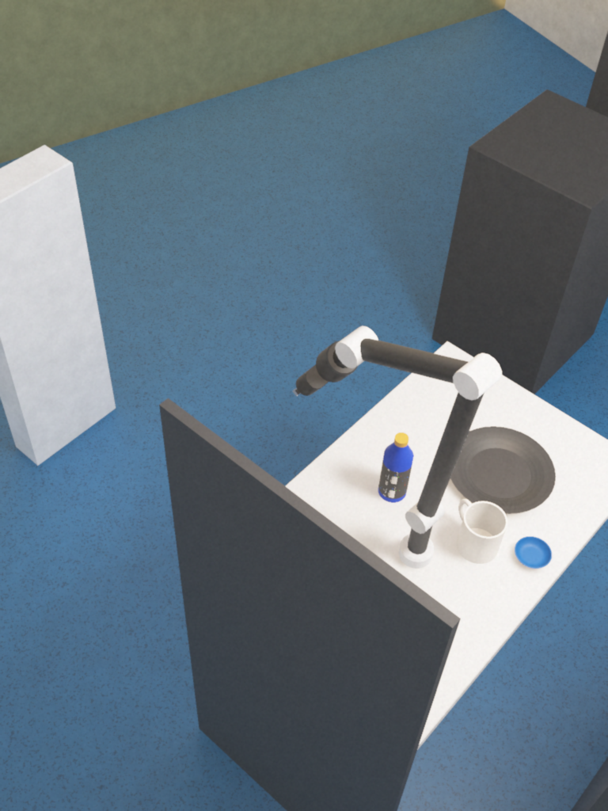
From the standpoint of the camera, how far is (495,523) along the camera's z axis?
206.1cm

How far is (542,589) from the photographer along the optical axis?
2.021 metres

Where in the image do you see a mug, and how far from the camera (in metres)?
[483, 525], 2.095 metres

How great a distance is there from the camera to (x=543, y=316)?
316.6 centimetres

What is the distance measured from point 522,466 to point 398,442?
37.0 centimetres

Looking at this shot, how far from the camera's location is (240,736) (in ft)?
7.905

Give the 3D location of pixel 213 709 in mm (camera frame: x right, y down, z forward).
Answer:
(-227, 759, 2435)

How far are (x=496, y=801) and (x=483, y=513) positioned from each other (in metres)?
0.950

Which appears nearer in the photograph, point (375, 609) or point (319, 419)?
point (375, 609)

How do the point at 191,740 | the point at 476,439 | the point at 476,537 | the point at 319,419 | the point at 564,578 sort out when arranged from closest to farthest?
the point at 476,537, the point at 476,439, the point at 191,740, the point at 564,578, the point at 319,419

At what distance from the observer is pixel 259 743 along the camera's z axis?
7.651 ft

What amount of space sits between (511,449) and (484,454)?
2.61 inches

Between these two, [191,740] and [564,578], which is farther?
[564,578]

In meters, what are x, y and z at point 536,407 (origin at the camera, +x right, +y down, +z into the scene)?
(0.558, 0.005, 2.340)

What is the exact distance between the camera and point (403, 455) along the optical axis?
203.6 centimetres

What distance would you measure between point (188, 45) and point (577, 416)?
237.9 cm

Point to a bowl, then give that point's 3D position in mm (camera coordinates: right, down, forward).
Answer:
(533,552), at (488, 312, 2073)

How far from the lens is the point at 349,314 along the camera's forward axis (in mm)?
3690

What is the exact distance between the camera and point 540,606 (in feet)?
9.585
